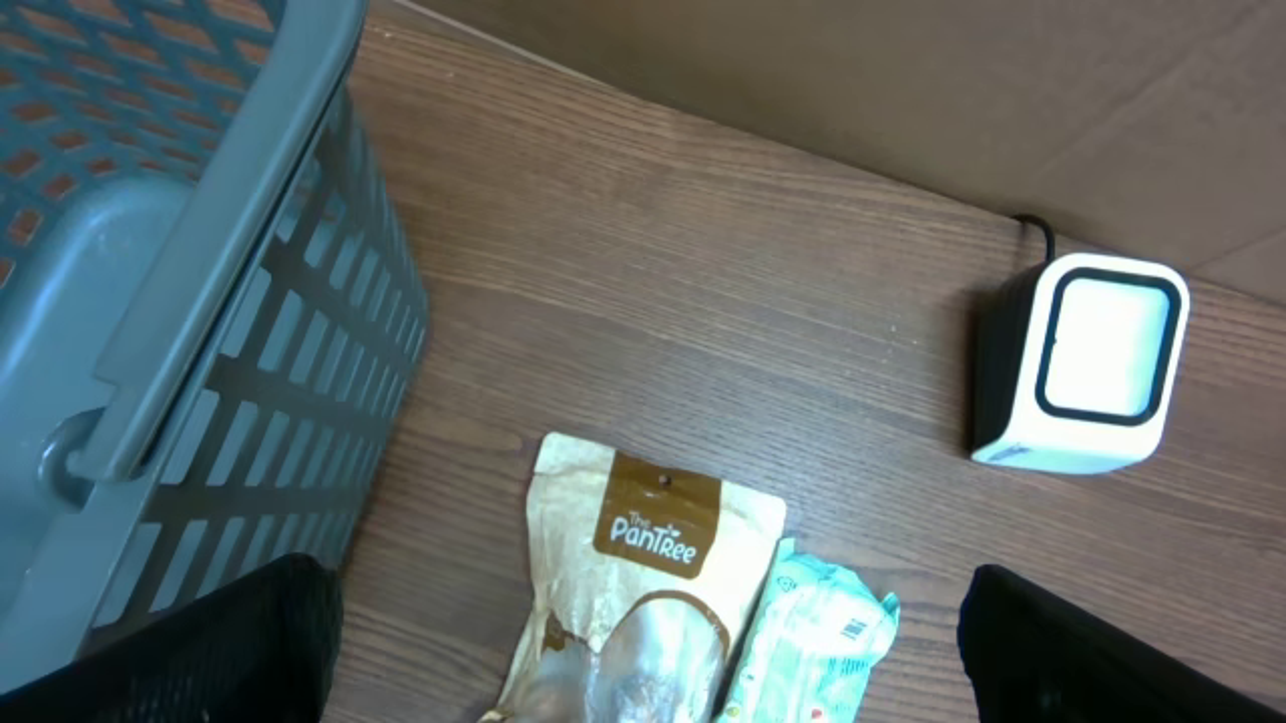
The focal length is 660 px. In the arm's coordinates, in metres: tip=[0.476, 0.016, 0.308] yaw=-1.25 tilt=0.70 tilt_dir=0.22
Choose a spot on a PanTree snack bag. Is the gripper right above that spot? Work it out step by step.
PanTree snack bag: at (654, 535)
Going straight down, the gripper lands at: (598, 542)
Error right in the image ≈ 0.031 m
Error up in the image ≈ 0.004 m
Image right, in the arm's axes = (cos(yaw), sin(yaw)) = (cos(-1.25), sin(-1.25)) = (0.315, -0.949)
Image up, in the arm's axes = (-sin(yaw), cos(yaw)) = (0.949, 0.315)
Move = error right × image right + error up × image up = 0.031 × (0.315, -0.949) + 0.004 × (0.949, 0.315) = (0.014, -0.028) m
Goal = tip + move = (0.476, 0.016) + (0.014, -0.028) = (0.490, -0.012) m
Distance to move = √(0.014² + (-0.028)²) = 0.031 m
Lined up (within 0.02 m)? 0.031 ≥ 0.02, so no
